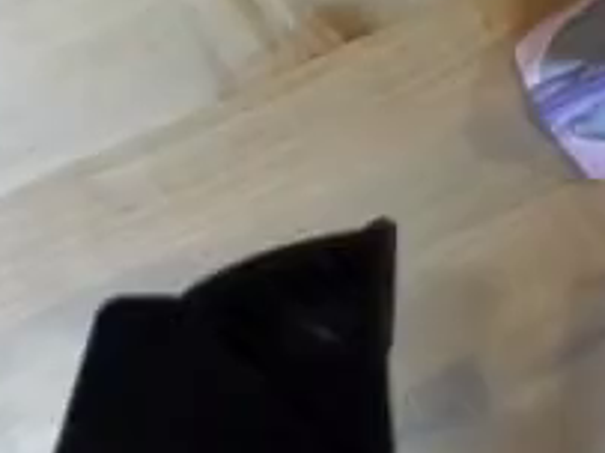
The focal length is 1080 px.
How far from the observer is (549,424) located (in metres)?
0.436

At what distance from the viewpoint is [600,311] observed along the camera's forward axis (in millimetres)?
439

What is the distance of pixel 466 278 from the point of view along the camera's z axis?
17.25 inches

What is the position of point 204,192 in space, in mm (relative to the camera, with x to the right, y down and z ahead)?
(-38, -14, 437)

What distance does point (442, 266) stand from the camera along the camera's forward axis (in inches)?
17.25

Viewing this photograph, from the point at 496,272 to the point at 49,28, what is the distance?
20.4cm

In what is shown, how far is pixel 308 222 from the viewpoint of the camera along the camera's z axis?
1.435 ft

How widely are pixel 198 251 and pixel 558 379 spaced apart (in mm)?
154

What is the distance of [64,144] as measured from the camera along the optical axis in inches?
17.17

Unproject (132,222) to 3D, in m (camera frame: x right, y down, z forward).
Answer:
(-0.066, -0.002, 0.435)

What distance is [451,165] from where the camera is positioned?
0.441 m

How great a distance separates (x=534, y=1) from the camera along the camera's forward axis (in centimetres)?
44.6

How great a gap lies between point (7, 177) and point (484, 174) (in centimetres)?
18.9

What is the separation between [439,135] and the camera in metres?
0.441

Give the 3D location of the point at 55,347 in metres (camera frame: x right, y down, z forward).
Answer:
(-0.094, 0.046, 0.431)

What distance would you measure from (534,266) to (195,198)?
0.460 ft

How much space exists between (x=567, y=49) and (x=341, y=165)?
0.332 feet

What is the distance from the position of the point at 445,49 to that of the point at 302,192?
8.4 centimetres
